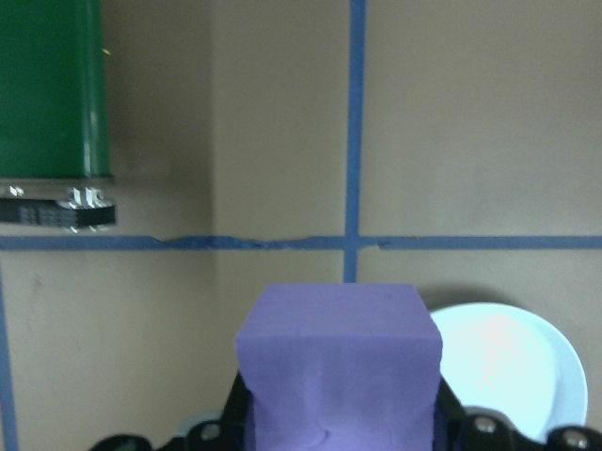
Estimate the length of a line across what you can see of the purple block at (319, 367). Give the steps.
Actual size ≈ 5.7 cm
Edges: (240, 367), (438, 367)
Size in pixels = 438 - 240 = 198 px
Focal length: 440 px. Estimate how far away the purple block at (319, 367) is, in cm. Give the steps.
Distance from the camera = focal length * actual size / size in pixels = 440 * 5.7 / 198 = 12.7 cm
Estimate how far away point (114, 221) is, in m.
0.230
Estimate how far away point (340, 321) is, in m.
0.129
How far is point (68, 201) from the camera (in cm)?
21.8
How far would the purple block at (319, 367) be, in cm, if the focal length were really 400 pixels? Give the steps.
Distance from the camera = focal length * actual size / size in pixels = 400 * 5.7 / 198 = 11.5 cm
